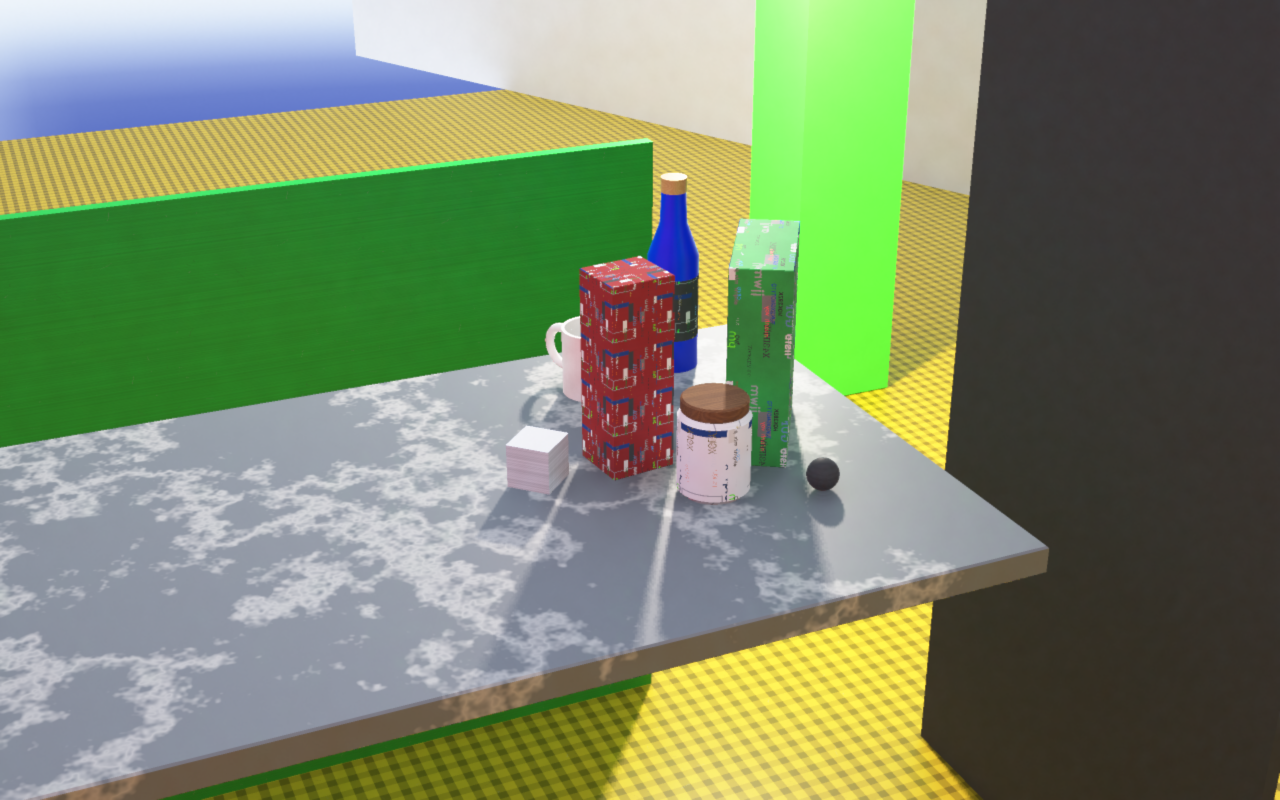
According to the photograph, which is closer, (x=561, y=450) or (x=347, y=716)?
(x=347, y=716)

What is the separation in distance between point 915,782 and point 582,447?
3.254 feet

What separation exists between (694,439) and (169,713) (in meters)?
0.553

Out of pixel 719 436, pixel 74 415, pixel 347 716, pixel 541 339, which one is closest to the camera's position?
pixel 347 716

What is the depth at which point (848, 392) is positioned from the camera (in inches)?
142.07

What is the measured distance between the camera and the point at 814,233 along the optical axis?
340.1 cm

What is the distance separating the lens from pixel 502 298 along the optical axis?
86.51 inches

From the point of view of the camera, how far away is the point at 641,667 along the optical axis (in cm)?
133.5

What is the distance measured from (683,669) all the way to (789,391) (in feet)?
3.665

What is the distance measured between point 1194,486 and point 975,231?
0.481 m

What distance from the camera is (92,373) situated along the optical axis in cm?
200.1

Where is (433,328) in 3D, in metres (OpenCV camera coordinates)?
(-0.286, -0.099, 2.172)

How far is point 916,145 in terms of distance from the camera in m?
5.090

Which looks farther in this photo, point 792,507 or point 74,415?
point 74,415

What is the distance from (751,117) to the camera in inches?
217.03

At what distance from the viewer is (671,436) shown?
1621mm

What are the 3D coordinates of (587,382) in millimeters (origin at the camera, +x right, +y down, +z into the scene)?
(-54, -18, 1607)
